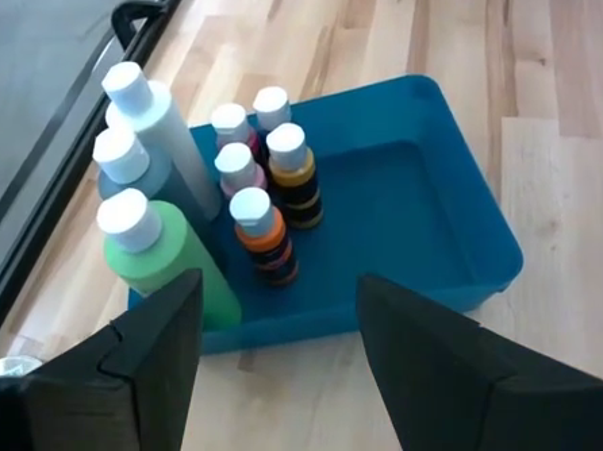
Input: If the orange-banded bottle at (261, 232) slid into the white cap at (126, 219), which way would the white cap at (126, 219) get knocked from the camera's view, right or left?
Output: left
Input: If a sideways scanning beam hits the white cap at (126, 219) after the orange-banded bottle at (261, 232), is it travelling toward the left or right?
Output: left
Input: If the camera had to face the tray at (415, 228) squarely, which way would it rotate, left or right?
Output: right
